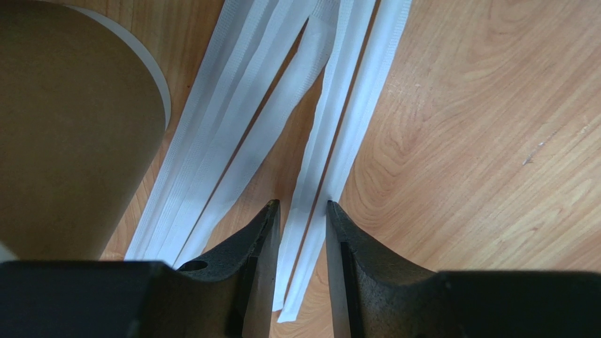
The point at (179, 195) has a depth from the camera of 15.1 cm.
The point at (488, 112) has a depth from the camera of 12.5 cm.
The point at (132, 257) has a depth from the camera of 18.3 cm.
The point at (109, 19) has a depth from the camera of 10.6 cm.
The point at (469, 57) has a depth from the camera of 11.3 cm.
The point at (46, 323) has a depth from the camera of 3.0 cm.
